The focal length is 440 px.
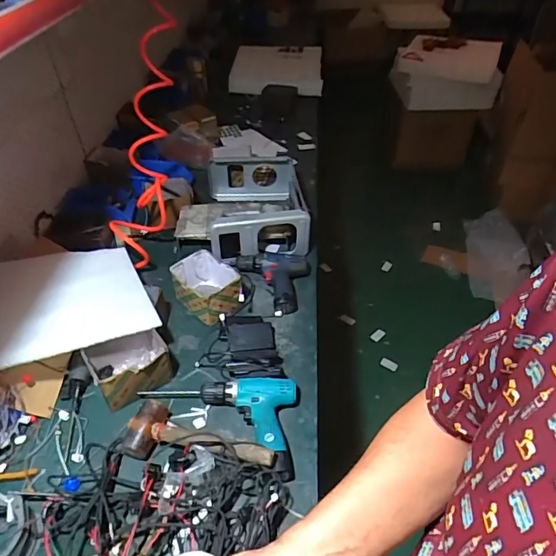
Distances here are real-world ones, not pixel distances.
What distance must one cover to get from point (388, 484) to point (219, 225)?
807 millimetres

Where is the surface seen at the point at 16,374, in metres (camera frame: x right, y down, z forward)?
(-0.512, 0.189, 0.872)

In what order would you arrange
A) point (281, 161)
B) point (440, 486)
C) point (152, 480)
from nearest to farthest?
point (440, 486) → point (152, 480) → point (281, 161)

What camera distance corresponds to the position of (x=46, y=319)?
0.878 metres

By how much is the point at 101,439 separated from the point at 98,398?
0.310 ft

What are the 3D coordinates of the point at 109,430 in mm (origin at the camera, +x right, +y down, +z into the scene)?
(-318, 289, 841)

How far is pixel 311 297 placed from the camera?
3.701 feet

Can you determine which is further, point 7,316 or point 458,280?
point 458,280

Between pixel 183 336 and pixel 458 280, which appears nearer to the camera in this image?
pixel 183 336

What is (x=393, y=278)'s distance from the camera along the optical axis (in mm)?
2299

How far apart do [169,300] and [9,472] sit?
1.647 feet

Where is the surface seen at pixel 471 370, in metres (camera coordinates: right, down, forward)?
(0.167, 0.080, 0.385)

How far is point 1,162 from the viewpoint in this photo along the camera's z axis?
1008 millimetres

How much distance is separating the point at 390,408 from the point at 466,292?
81.4cm

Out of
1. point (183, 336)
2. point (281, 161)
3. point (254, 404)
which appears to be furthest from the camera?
point (281, 161)

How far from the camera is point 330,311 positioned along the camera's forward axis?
2117 mm

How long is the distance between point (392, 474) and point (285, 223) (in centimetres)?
81.9

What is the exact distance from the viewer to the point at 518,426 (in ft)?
0.855

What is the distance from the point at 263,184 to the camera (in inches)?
58.79

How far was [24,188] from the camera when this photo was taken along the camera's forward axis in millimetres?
1109

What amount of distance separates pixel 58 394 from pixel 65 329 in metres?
0.139

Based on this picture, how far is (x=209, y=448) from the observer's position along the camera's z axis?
30.09 inches

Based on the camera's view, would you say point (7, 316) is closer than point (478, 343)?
No
